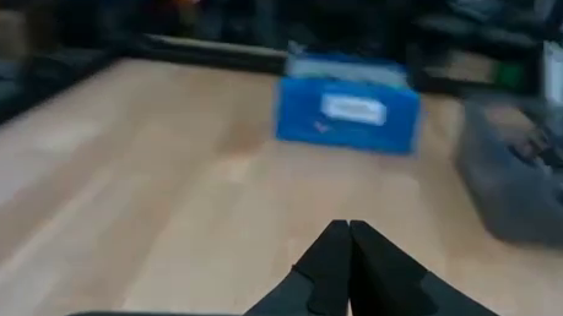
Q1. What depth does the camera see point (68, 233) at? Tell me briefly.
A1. From where the picture was taken, point (68, 233) is about 32.0 centimetres away.

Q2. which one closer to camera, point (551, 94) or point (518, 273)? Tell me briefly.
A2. Of point (551, 94) and point (518, 273), the lower depth value goes to point (518, 273).

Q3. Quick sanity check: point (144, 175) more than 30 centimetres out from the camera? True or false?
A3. True

